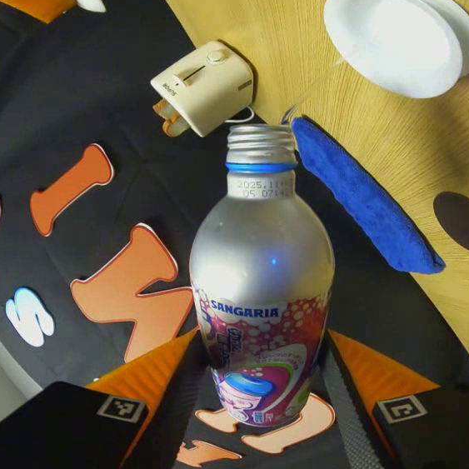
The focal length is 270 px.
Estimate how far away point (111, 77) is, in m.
0.47
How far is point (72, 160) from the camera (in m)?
0.54
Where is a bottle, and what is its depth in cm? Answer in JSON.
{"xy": [261, 264], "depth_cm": 9.2}
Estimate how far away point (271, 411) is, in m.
0.12
